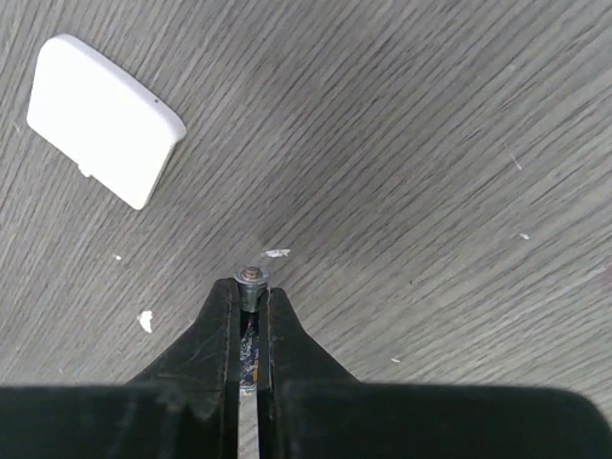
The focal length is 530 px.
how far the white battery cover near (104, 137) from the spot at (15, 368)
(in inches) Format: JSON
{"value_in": 6}
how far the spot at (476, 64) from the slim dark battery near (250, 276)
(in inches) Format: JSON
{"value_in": 3}
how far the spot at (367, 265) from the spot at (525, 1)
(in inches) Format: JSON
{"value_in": 3}
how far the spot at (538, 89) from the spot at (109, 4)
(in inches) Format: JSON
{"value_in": 5}
